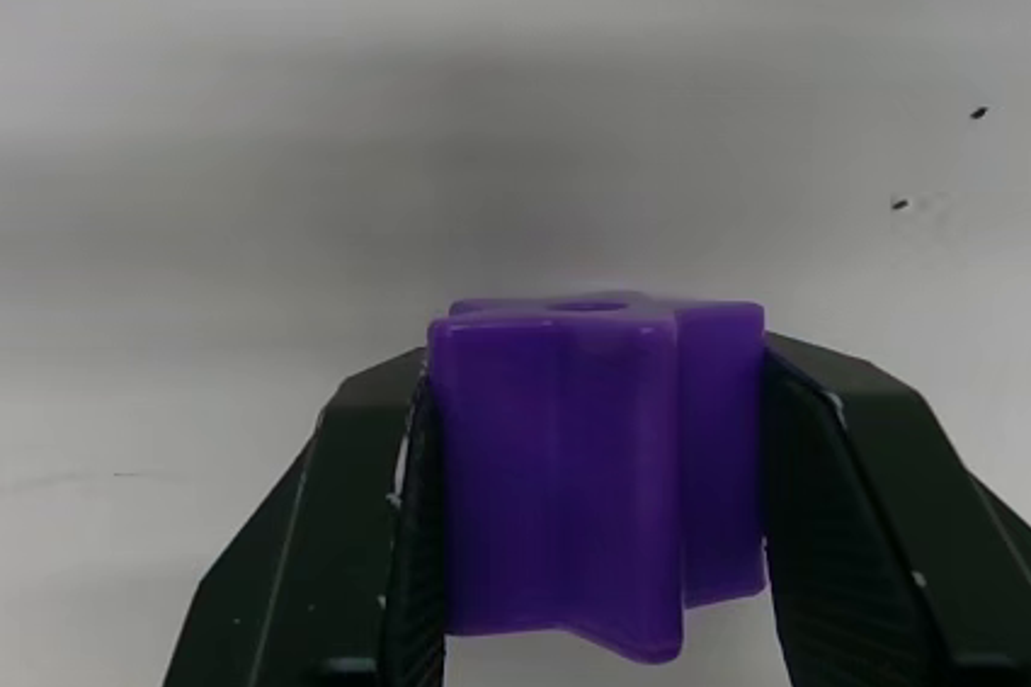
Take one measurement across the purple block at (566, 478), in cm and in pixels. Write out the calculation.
Actual size ~ 2.9 cm
Edges: (447, 478), (758, 478)
Apparent size = 758 - 447 = 311 px
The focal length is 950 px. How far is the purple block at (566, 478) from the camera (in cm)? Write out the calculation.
Distance = focal length * actual size / apparent size = 950 * 2.9 / 311 = 8.9 cm
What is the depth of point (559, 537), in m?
0.084
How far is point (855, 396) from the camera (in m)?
0.074
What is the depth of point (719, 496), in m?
0.087
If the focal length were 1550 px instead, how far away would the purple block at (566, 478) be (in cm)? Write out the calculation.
Distance = focal length * actual size / apparent size = 1550 * 2.9 / 311 = 14.5 cm
